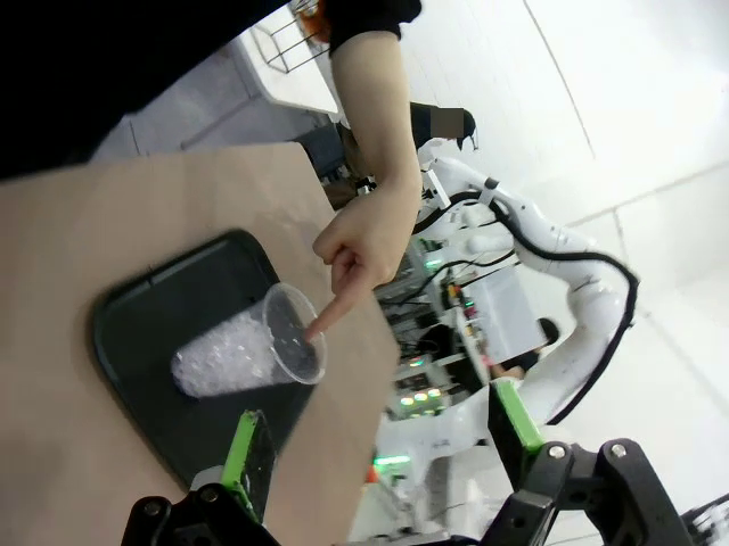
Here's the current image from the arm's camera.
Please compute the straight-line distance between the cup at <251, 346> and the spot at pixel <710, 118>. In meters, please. approx. 5.01 metres
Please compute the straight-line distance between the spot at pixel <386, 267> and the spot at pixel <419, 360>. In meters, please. approx. 2.65 metres
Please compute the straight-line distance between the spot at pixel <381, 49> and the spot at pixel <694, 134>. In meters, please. approx. 4.64 metres
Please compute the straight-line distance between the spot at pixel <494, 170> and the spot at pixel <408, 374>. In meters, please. approx. 2.27 metres
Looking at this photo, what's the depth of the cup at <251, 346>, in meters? approx. 0.33 metres
